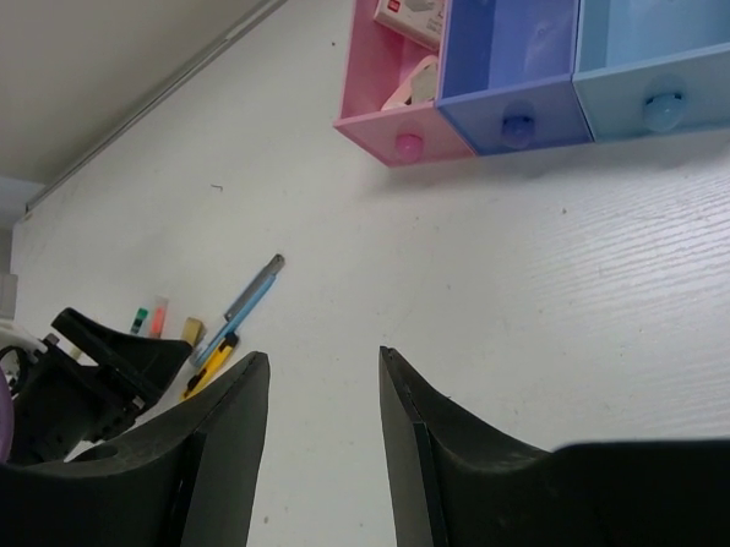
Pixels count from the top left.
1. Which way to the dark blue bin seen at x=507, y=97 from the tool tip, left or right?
It's right for the dark blue bin seen at x=507, y=97.
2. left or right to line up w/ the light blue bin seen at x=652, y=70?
The answer is right.
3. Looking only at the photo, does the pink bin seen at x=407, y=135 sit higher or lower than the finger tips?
The pink bin seen at x=407, y=135 is higher in the photo.
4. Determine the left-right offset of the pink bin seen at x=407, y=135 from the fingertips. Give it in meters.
Maybe 0.051 meters right.
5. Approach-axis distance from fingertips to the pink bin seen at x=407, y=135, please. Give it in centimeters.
21.0 centimeters in the pointing direction.
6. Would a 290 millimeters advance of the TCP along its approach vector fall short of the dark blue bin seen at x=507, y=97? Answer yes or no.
no
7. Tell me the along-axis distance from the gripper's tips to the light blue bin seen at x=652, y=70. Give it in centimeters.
Something like 14.3 centimeters.
